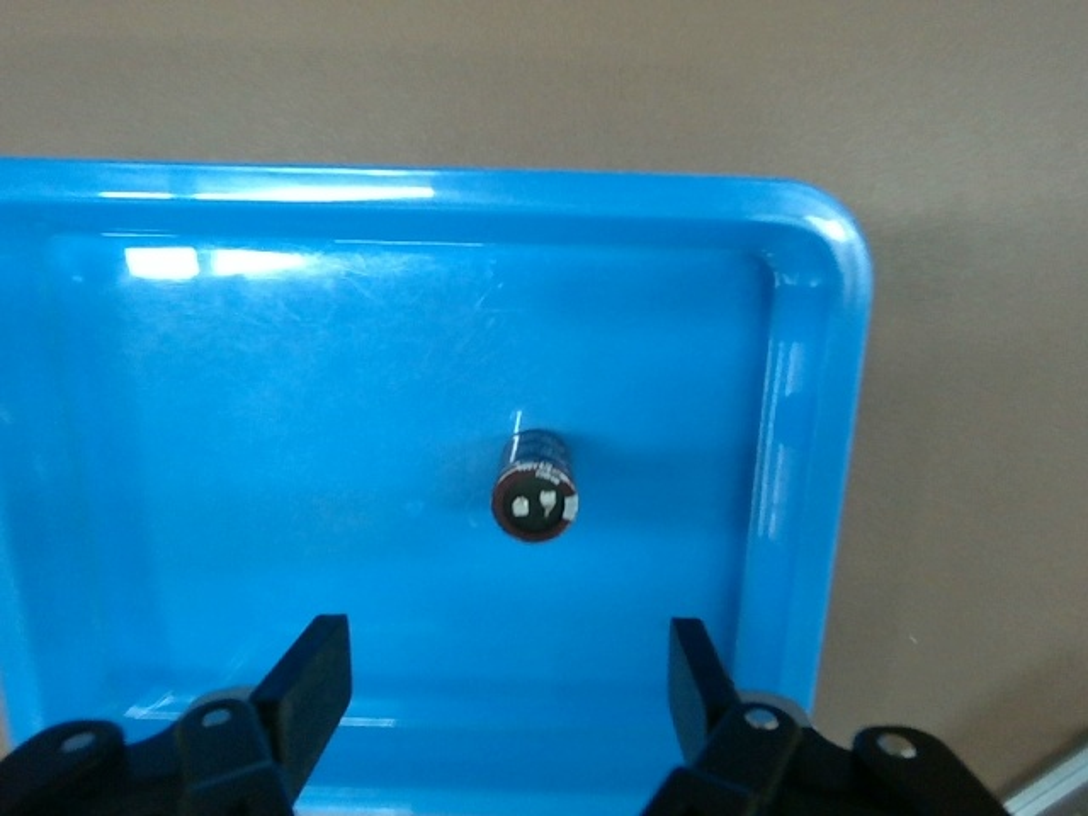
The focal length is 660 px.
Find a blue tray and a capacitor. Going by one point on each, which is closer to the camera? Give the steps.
Blue tray: at (274, 369), depth ~ 26.4 cm
Capacitor: at (534, 497), depth ~ 22.8 cm
Depths: 22.8 < 26.4
Closer: capacitor
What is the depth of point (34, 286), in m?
0.25
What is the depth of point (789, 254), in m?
0.24
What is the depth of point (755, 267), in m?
0.26
